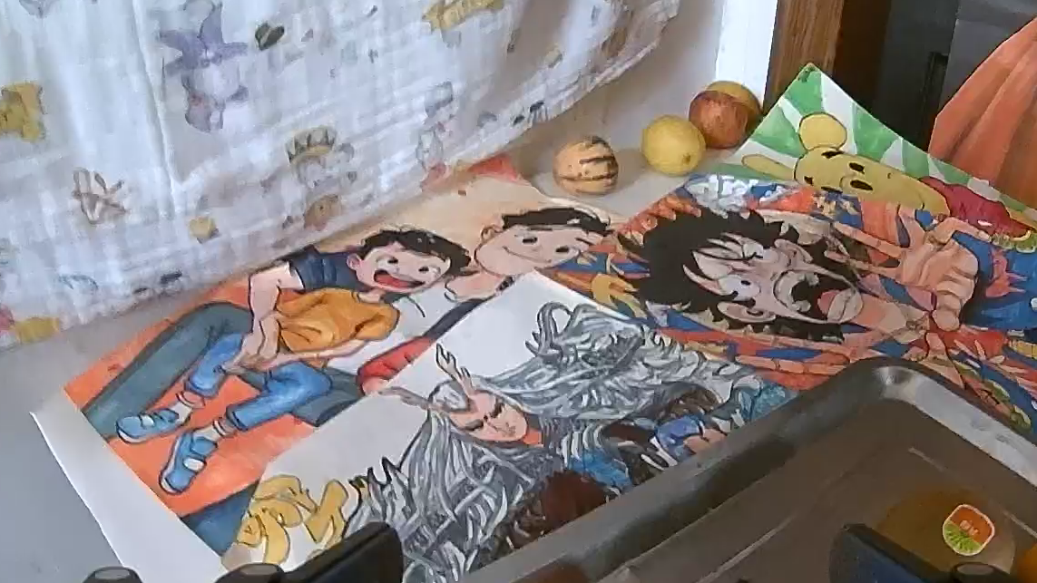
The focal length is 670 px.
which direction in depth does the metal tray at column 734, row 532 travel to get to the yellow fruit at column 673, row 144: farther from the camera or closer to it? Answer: farther
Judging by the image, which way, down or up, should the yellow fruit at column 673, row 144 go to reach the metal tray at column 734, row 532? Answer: down
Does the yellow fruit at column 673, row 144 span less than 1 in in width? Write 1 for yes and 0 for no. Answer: 0
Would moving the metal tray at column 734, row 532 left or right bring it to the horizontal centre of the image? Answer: left
